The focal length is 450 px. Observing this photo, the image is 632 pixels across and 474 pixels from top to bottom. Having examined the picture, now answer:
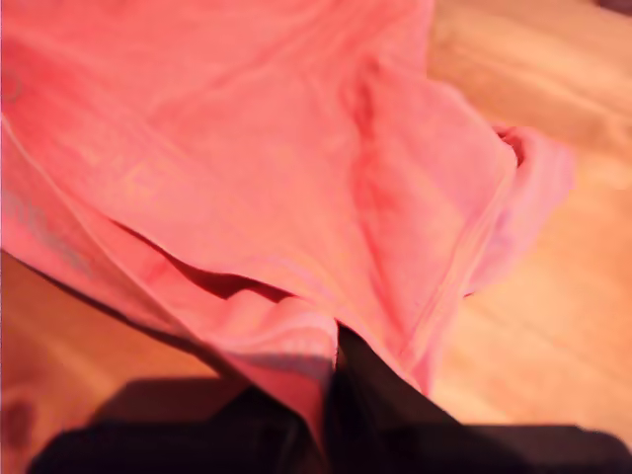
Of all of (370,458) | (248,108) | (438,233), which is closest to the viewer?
(370,458)

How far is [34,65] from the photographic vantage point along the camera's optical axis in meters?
0.207

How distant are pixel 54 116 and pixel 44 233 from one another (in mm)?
59

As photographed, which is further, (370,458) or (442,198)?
(442,198)

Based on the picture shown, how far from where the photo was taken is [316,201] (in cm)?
17.2

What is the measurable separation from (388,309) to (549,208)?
3.39 inches

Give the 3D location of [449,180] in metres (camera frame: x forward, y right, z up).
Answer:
(0.166, 0.047, 0.021)

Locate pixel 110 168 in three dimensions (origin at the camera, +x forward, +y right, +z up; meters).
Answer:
(0.179, -0.084, 0.027)

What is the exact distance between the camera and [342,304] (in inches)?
5.73

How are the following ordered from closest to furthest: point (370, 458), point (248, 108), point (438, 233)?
point (370, 458)
point (438, 233)
point (248, 108)

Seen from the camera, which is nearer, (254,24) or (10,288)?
(10,288)

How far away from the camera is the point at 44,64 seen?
8.23 inches

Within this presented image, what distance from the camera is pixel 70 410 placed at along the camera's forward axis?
0.155 metres

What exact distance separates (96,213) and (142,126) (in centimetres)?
4.7

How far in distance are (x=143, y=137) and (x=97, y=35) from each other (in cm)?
8.3

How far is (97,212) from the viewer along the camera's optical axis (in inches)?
6.56

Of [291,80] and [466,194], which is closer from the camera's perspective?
[466,194]

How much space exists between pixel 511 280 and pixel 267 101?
127 millimetres

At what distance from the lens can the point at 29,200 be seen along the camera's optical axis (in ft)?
0.546

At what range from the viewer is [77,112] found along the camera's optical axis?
0.194 metres

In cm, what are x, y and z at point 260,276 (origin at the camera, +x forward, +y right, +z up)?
(14.9, -2.0, -1.3)

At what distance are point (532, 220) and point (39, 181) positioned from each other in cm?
18.7

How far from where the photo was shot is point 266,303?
143 mm
